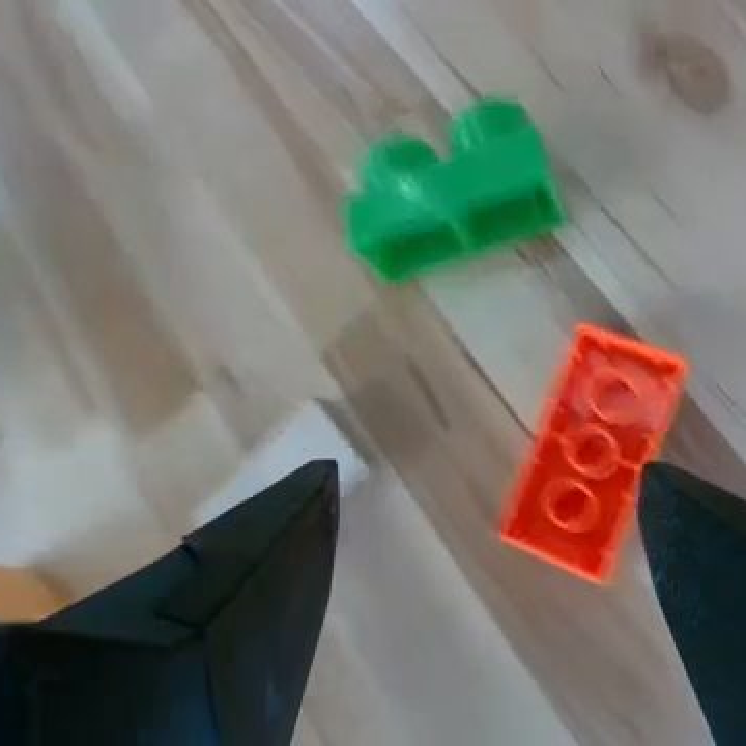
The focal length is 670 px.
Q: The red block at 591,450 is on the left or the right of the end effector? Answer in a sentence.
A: Compared with the jaws, the red block at 591,450 is off to the right.
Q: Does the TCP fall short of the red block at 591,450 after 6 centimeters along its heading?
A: yes
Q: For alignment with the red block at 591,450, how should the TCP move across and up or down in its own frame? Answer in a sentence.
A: The sideways and vertical offset from the gripper's axis to the red block at 591,450 is 0.031 meters right and 0.027 meters down.
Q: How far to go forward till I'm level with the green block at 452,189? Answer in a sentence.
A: The remaining forward travel before the fingers are even with the green block at 452,189 is 0.107 meters.
